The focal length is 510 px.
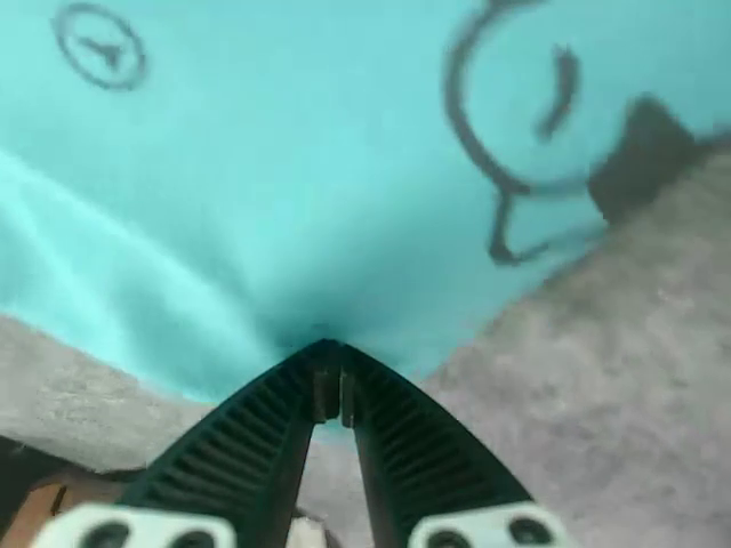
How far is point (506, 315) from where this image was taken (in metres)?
0.127

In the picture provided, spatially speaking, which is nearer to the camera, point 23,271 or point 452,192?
point 452,192

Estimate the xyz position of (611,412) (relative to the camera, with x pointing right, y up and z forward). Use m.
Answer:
(0.068, -0.040, 0.149)

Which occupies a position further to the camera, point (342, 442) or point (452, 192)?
point (342, 442)

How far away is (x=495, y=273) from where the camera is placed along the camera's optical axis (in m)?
0.118

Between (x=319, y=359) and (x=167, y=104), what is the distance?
0.064 m

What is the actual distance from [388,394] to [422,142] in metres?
0.053

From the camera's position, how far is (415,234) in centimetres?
11.0

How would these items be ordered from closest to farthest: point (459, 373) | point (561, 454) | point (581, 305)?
point (581, 305), point (459, 373), point (561, 454)

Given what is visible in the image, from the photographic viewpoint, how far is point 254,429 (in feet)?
0.321

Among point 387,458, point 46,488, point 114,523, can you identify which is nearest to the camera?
point 114,523

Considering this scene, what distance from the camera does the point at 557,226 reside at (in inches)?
4.22

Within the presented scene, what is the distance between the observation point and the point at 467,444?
0.095 metres

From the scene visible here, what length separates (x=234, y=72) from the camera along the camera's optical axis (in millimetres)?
95

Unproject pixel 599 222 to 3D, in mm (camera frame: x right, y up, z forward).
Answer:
(45, 11, 104)

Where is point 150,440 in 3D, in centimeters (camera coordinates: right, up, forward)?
(-9.5, -6.9, 21.7)

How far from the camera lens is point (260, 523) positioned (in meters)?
0.079

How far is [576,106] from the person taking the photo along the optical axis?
0.090 meters

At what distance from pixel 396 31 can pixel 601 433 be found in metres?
0.131

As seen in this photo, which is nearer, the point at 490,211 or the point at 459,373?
the point at 490,211

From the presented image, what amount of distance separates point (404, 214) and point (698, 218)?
0.056m

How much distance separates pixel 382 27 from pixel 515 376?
98 millimetres
